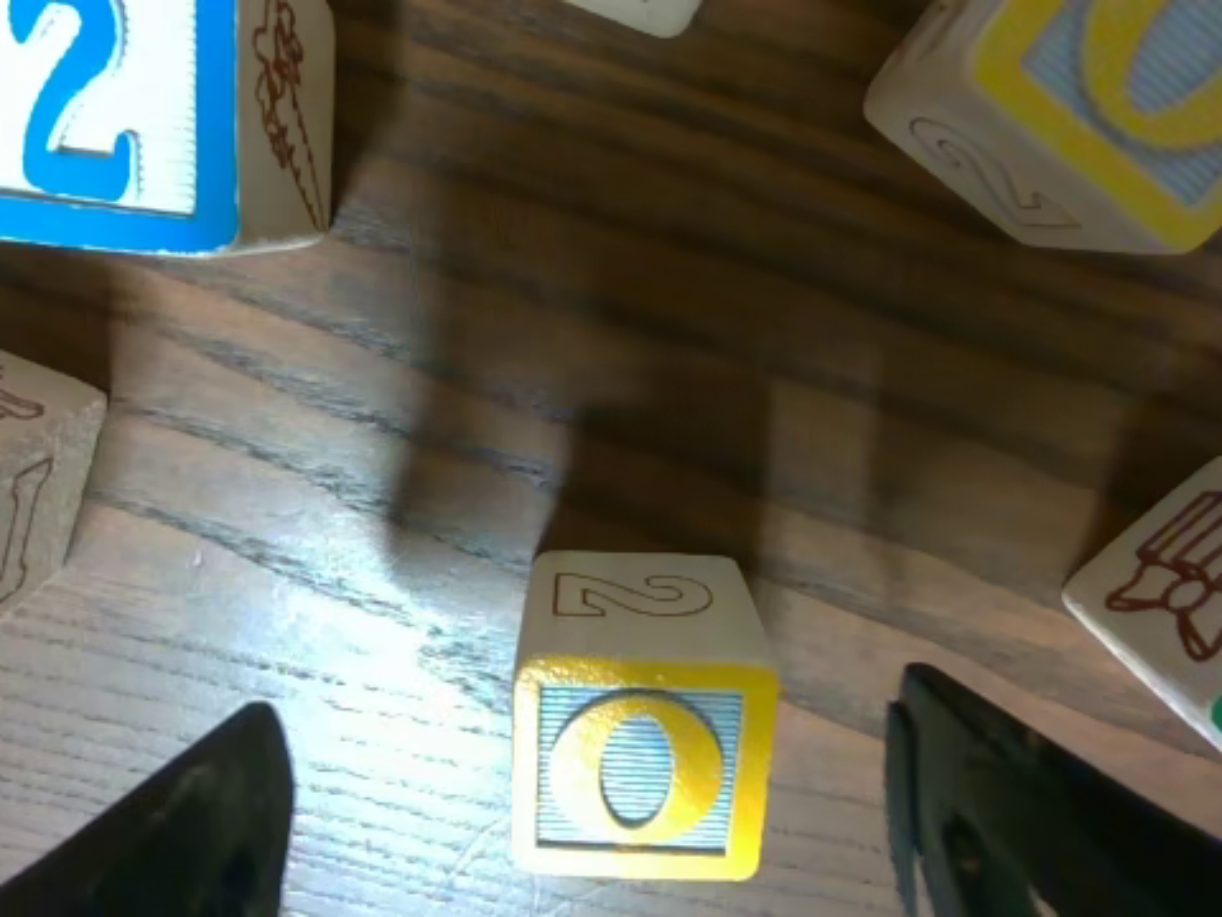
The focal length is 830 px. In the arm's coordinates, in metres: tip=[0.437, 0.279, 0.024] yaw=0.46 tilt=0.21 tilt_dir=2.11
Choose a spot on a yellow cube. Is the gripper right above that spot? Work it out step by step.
Yellow cube: at (650, 689)
Going straight down, the gripper lands at: (563, 758)
Gap right in the picture: about 0.010 m
Gap up in the picture: about 0.009 m
Picture right, in the arm's axes = (cos(yaw), sin(yaw)) = (cos(0.46), sin(0.46)) = (0.896, 0.444)
Picture up, in the arm's axes = (-sin(yaw), cos(yaw)) = (-0.444, 0.896)
Move = gap right * picture right + gap up * picture up = 0.010 * (0.896, 0.444) + 0.009 * (-0.444, 0.896) = (0.005, 0.013) m
New position = tip + move = (0.437, 0.279) + (0.005, 0.013) = (0.442, 0.292) m
Length of the move = sqrt(0.005^2 + 0.013^2) = 0.014 m
Lined up (within 0.02 m)? 0.014 < 0.02, so yes
